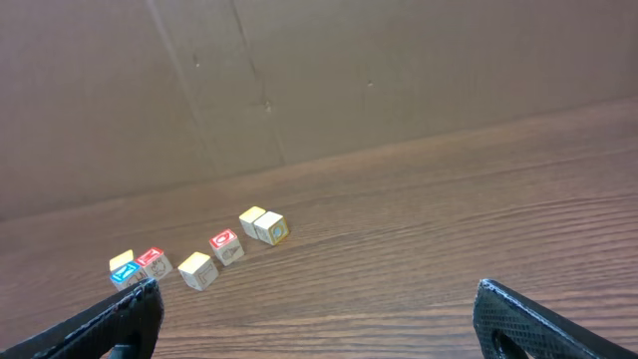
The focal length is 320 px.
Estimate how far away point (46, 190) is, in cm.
76.9
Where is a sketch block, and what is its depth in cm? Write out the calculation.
Location: (197, 269)
Edge pixels: (188, 258), (210, 284)
Size in the image = sqrt((210 - 188)^2 + (284 - 258)^2) = 34 px
True size ≈ 4.1 cm
Depth = focal length * true size / size in the image = 320 * 4.1 / 34 = 38.6 cm
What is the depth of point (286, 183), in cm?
58.2
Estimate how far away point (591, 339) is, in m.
0.060
